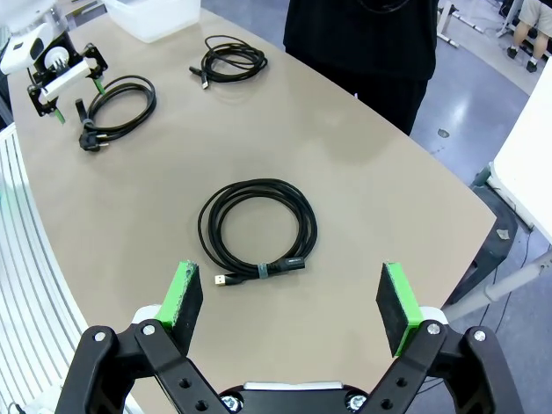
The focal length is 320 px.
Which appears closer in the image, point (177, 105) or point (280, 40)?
point (177, 105)

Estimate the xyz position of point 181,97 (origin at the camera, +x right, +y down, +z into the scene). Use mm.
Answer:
(-183, -214, 575)

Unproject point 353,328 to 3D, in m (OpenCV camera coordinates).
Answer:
(0.099, 0.153, 0.374)

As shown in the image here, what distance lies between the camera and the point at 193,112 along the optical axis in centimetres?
55.2

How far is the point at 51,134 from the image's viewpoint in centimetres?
52.5

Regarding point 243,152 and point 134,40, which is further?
point 134,40

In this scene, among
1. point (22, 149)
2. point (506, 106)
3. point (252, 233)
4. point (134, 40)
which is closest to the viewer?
point (252, 233)

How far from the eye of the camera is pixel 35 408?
1.221ft

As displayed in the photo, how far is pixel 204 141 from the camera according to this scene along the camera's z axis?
51.7cm

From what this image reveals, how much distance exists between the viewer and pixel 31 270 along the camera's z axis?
20.74 inches

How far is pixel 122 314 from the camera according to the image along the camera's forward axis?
0.367m

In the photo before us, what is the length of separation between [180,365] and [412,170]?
51.4cm

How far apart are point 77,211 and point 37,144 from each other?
230 mm

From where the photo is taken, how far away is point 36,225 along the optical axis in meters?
0.580

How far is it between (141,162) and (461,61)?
3.008 meters

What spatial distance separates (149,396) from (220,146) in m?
0.388

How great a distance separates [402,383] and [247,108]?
545 millimetres

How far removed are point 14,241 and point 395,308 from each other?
0.793 metres

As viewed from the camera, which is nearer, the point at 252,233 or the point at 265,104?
the point at 252,233

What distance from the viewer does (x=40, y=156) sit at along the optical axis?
49.5cm

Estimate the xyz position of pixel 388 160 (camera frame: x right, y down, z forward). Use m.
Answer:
(0.190, -0.080, 0.515)

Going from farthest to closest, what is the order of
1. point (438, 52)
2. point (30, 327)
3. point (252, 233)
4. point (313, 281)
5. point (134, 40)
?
point (438, 52)
point (134, 40)
point (30, 327)
point (252, 233)
point (313, 281)

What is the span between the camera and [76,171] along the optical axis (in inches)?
18.85
